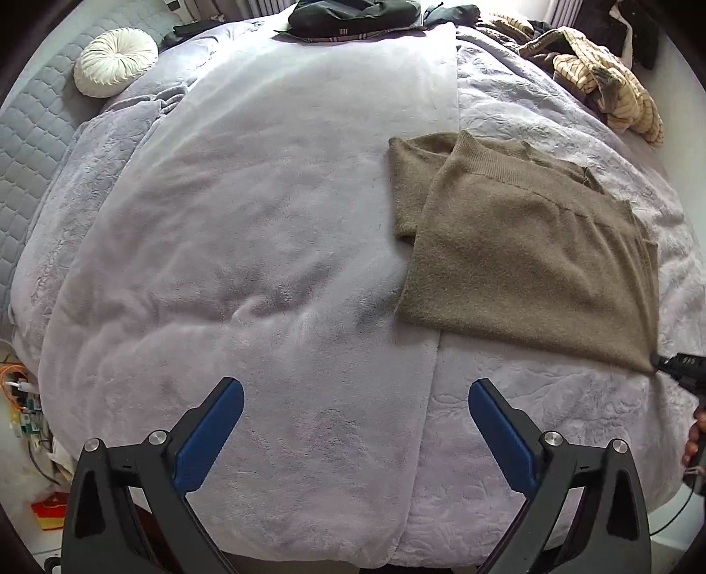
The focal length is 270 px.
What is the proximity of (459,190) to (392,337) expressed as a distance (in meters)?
0.182

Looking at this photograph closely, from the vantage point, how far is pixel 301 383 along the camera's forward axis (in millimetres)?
220

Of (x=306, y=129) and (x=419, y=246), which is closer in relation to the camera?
(x=419, y=246)

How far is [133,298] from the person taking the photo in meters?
0.251

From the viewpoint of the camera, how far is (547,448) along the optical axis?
0.057 m

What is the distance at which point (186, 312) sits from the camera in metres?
0.245

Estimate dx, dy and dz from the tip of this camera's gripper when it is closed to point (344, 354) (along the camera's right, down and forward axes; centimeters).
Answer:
(-0.9, 1.2, 9.9)

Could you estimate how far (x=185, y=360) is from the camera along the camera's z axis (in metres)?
0.227

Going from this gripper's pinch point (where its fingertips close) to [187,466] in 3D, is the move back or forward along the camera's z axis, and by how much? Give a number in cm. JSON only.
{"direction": "back", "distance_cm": 7.3}

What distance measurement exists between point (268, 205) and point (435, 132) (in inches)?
9.42

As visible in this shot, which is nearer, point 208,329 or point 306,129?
point 208,329

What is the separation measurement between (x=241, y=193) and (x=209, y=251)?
0.255ft

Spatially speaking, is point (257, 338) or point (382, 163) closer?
point (257, 338)

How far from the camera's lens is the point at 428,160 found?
0.949 feet

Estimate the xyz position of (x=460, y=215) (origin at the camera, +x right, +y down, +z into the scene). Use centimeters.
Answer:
(11.0, -8.7, 26.0)

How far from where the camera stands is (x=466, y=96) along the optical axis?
0.337 m

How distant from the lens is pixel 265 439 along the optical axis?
20.3 centimetres

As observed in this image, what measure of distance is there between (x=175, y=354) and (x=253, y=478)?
143 millimetres

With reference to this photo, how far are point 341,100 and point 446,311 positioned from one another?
334 mm

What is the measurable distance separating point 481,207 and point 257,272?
9.64 inches

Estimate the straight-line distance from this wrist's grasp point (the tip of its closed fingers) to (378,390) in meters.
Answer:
0.100

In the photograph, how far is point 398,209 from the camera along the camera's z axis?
266 mm

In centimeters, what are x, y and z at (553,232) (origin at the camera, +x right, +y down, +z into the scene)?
(23.9, -8.1, 25.7)

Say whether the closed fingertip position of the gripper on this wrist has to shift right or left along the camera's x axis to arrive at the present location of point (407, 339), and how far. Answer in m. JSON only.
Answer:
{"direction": "right", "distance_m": 0.046}

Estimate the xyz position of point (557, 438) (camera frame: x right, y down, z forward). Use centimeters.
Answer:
(6.4, 4.3, 5.9)

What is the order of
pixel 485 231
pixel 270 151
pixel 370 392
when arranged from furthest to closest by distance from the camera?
1. pixel 270 151
2. pixel 485 231
3. pixel 370 392

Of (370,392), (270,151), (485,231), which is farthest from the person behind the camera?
(270,151)
